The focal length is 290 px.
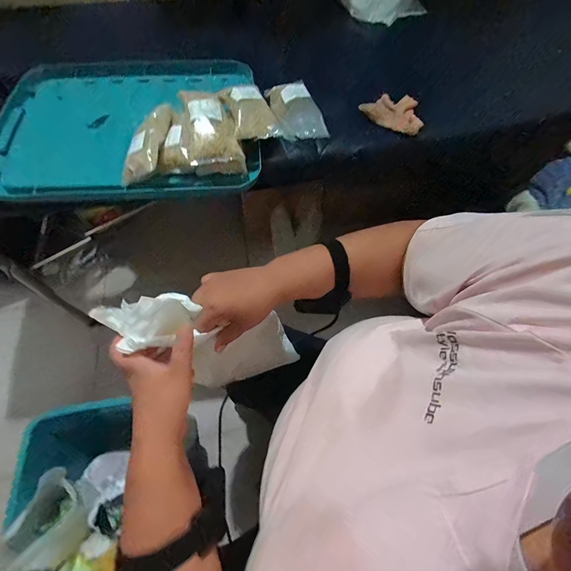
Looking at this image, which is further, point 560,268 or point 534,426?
point 560,268

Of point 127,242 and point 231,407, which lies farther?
point 127,242

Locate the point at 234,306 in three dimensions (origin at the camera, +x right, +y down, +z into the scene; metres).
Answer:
(-0.067, 0.028, 0.380)

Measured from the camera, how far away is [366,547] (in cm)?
20.2

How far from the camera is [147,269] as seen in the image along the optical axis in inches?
48.78

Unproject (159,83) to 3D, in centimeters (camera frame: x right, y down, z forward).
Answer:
(-27.7, -44.4, 64.1)

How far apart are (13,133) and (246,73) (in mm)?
481

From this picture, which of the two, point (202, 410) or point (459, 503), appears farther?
point (202, 410)

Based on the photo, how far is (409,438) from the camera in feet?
0.714

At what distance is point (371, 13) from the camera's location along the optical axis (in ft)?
2.665

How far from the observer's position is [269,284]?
38.5 cm

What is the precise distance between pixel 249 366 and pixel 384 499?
317mm

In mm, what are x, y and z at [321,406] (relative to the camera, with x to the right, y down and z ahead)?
(41, 137, 330)

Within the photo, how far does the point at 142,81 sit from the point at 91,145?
19.7 centimetres

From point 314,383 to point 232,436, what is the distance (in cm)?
67.1

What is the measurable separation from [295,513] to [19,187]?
0.662 meters

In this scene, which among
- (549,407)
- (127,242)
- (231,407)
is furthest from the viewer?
(127,242)

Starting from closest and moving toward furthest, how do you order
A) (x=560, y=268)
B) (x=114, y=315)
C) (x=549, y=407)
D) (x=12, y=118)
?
(x=549, y=407) → (x=560, y=268) → (x=114, y=315) → (x=12, y=118)

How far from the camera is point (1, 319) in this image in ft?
4.087

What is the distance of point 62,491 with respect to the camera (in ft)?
2.203

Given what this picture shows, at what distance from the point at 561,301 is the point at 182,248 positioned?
1.137m

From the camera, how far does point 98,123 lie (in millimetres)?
578

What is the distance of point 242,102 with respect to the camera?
53.4 cm
